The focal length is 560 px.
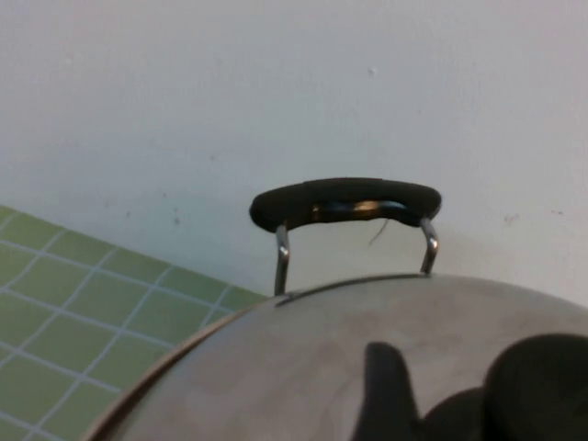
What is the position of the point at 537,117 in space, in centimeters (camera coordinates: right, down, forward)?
(12.6, -5.9, 28.9)

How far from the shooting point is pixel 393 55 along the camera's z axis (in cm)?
29.7

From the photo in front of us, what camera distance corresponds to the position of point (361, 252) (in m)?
0.375

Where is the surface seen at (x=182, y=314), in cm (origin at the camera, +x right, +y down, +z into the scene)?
(-7.7, 5.7, 39.0)

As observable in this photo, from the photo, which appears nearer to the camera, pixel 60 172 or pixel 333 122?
pixel 333 122

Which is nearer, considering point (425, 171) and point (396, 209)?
point (396, 209)

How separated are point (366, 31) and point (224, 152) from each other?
12.4 cm

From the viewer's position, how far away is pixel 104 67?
365 mm

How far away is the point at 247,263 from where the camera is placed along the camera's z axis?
1.368 ft

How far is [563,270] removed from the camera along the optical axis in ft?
1.091

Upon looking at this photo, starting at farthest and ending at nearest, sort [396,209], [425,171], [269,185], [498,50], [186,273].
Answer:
[186,273], [269,185], [425,171], [498,50], [396,209]

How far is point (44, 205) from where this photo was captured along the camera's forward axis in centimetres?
46.3

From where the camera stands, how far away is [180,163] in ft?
1.270

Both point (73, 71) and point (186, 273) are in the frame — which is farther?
point (186, 273)

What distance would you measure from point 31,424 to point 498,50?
31.7 cm

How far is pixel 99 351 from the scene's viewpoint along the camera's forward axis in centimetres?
35.9

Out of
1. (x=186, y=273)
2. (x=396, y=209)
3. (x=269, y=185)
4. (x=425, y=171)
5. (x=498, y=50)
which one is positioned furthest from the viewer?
(x=186, y=273)

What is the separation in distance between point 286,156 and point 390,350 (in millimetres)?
257

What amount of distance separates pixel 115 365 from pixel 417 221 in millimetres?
218

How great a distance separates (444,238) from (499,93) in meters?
0.098

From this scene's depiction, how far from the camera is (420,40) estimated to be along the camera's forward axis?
0.947ft

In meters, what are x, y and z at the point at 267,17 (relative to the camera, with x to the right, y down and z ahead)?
(-0.014, -0.119, 0.309)

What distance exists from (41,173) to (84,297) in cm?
11.5
